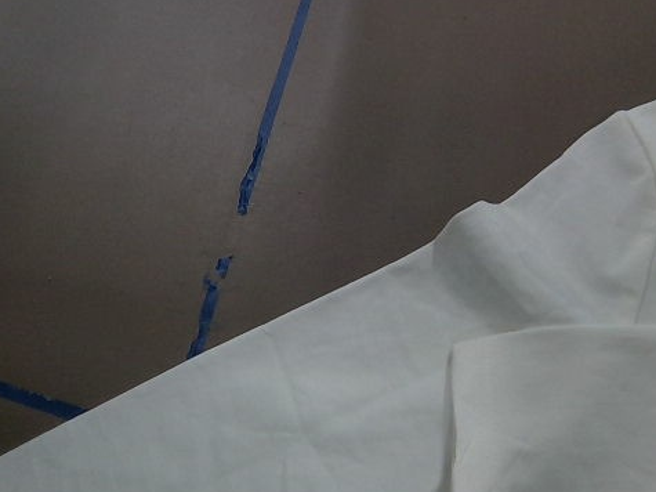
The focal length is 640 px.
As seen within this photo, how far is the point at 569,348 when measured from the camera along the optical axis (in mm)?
295

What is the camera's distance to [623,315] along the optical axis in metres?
0.29

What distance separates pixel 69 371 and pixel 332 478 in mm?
198

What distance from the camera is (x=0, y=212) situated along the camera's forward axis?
50.7 centimetres

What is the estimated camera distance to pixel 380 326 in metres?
0.34

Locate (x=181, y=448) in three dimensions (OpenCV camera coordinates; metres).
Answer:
(-0.082, 0.114, 0.364)

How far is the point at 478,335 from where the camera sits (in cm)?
31.5

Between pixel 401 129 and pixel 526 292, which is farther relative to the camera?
pixel 401 129

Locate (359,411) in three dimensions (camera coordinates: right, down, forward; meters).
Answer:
(0.016, 0.084, 0.327)

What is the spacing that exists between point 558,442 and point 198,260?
0.23 meters

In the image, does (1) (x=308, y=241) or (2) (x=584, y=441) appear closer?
(2) (x=584, y=441)

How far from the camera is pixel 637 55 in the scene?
1.082ft

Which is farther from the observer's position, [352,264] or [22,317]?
[22,317]

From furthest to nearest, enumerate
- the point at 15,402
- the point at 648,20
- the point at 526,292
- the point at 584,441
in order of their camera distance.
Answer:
the point at 15,402 → the point at 648,20 → the point at 526,292 → the point at 584,441

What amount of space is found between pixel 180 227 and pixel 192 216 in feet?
0.04

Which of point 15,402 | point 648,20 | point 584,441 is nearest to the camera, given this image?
point 584,441

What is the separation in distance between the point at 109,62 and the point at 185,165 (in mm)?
143

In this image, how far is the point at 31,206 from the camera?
0.49m

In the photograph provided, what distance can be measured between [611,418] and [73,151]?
1.359 feet

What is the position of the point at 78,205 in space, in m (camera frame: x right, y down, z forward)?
(-0.183, -0.030, 0.471)

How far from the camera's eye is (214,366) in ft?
1.22

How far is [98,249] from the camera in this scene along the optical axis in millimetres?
446

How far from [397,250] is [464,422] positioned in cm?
9.7
